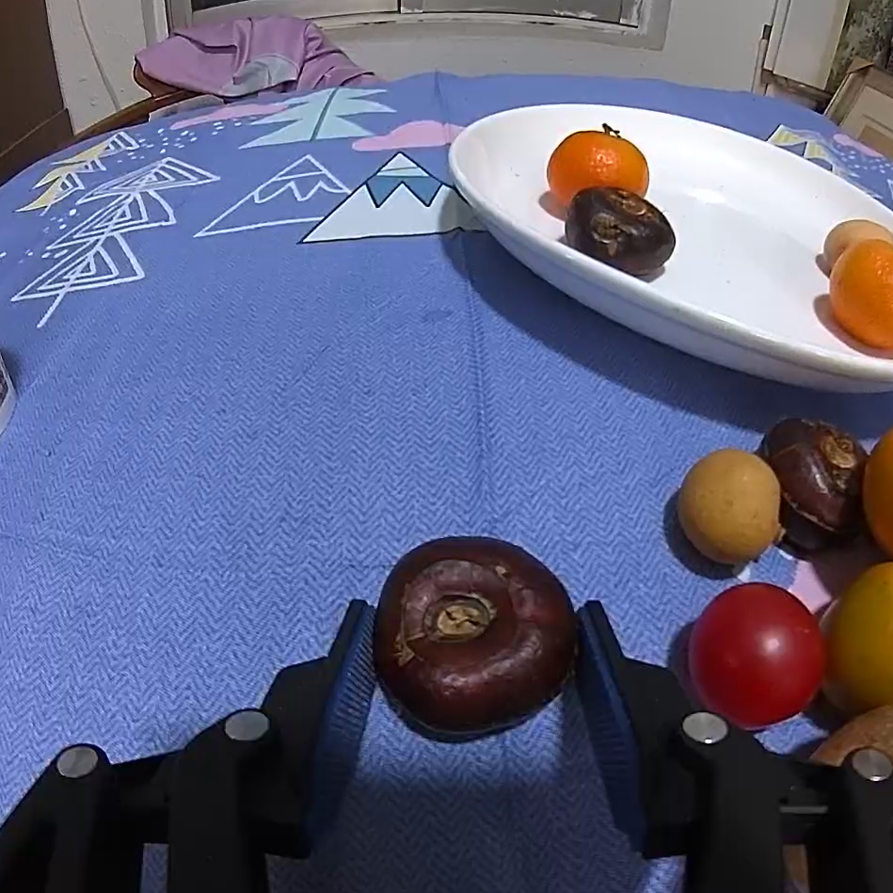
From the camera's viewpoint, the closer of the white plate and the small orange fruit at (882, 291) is the small orange fruit.
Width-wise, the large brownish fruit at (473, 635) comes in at 4.0 cm.
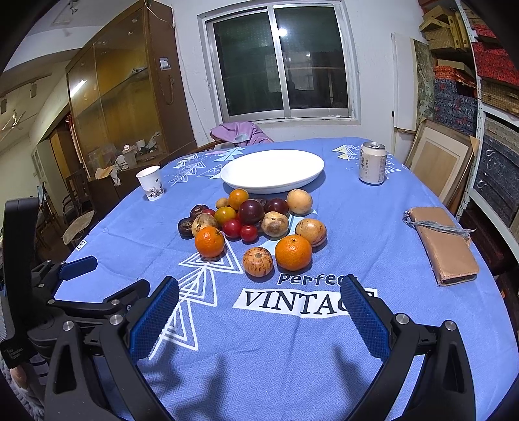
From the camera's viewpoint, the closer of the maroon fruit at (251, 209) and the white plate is the maroon fruit.
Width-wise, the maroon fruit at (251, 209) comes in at 4.0 cm.
